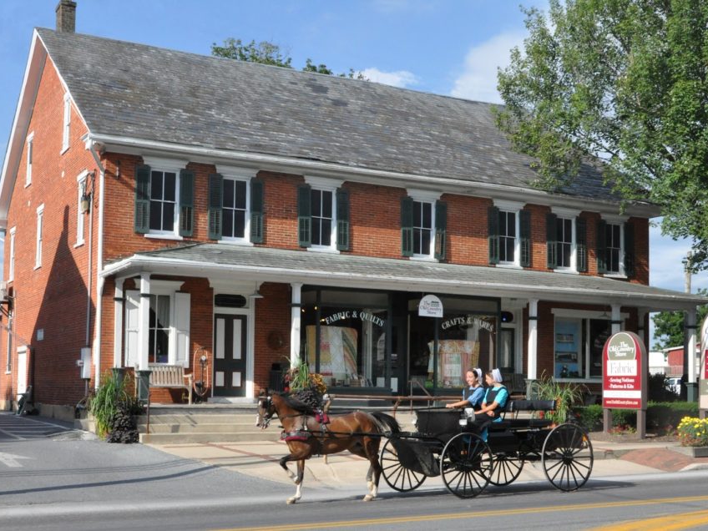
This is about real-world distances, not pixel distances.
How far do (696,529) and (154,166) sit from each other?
670 inches

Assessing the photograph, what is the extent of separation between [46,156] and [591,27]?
1629 cm

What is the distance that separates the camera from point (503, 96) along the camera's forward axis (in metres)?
29.3

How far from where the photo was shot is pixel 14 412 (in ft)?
105

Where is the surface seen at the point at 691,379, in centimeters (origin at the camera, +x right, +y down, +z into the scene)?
(970, 327, 2827)

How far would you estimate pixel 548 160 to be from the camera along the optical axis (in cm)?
2829

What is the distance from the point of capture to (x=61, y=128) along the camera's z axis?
1109 inches

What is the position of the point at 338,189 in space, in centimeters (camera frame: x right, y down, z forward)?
(-41, -205, 2668)

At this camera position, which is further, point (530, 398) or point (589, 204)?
point (589, 204)

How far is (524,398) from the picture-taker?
25.8 metres

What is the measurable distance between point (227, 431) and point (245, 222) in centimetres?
606

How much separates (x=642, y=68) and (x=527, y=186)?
575 centimetres

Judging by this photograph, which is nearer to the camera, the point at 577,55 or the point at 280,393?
the point at 280,393

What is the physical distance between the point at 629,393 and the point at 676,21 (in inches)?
360

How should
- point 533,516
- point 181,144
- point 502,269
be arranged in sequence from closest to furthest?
point 533,516 < point 181,144 < point 502,269

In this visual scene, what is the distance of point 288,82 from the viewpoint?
31.2 metres

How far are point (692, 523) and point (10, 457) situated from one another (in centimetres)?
1188

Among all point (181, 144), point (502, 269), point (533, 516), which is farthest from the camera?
point (502, 269)

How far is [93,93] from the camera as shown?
1008 inches

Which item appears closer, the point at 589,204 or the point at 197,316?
the point at 197,316

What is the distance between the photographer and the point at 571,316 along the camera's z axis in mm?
30118

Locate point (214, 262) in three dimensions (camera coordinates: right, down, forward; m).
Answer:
(-3.14, -0.07, 22.42)

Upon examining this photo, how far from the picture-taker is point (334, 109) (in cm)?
3010
